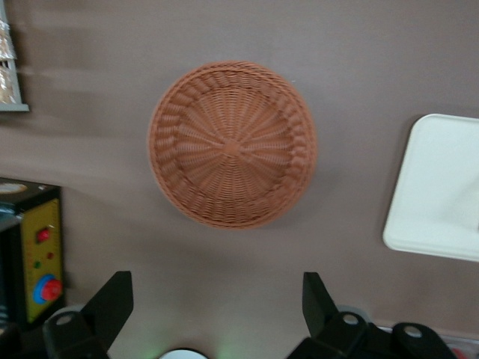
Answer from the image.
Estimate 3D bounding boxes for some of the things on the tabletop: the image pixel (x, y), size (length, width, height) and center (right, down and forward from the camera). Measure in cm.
brown wicker basket: [232, 144]; [28.1, 28.0, 5.7]; [-1.3, -5.6, 52.7] cm

